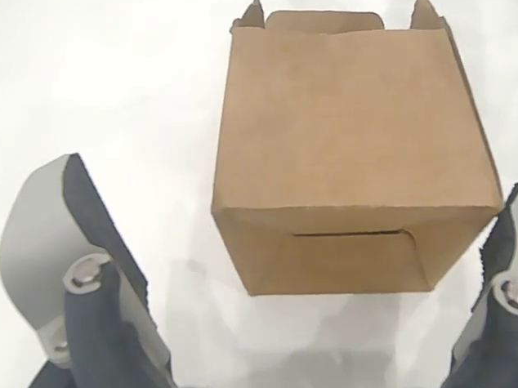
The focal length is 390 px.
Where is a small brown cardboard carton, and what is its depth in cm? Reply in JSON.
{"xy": [355, 170], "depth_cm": 10.7}
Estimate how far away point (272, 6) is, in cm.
28.9
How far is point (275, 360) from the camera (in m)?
0.15
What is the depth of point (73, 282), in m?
0.07
